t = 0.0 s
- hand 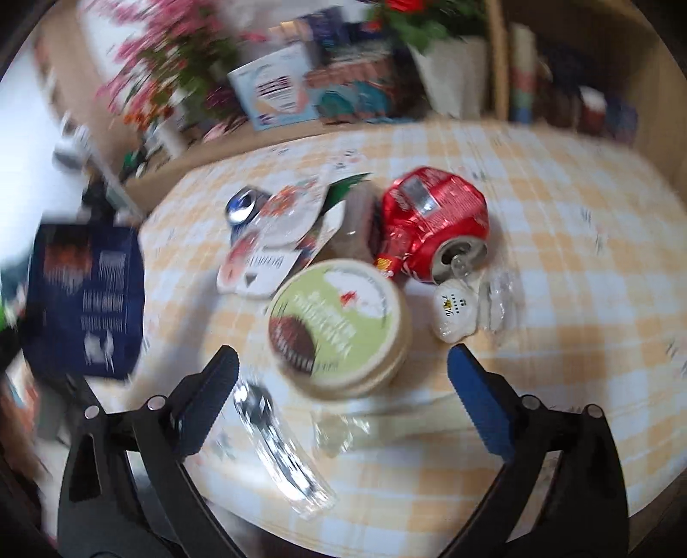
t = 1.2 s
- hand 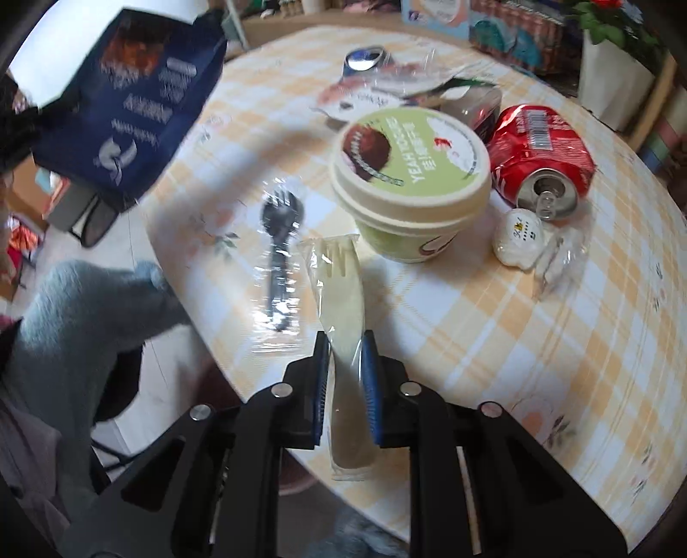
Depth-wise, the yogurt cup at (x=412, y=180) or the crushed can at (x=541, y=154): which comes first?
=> The yogurt cup.
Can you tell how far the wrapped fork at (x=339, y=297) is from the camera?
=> 13.9 cm.
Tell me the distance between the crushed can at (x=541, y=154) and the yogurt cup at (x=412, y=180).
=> 12.4 cm.
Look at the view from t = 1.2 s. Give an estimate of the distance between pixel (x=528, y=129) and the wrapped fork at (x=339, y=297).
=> 20.5 cm.
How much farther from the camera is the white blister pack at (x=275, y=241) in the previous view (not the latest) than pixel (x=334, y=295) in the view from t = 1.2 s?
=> 8.4 cm.
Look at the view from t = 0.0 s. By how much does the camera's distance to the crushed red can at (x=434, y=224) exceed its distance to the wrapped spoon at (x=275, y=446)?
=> 3.8 cm.
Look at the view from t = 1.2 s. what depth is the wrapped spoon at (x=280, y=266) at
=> 17.4 cm.
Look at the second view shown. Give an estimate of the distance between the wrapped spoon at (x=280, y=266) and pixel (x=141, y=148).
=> 14.3 cm.
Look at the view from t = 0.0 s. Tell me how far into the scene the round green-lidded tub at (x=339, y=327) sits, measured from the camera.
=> 13.5 cm.
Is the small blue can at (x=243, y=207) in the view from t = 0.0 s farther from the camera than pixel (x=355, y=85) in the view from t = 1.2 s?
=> Yes.
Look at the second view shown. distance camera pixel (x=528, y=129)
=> 15.5 cm.
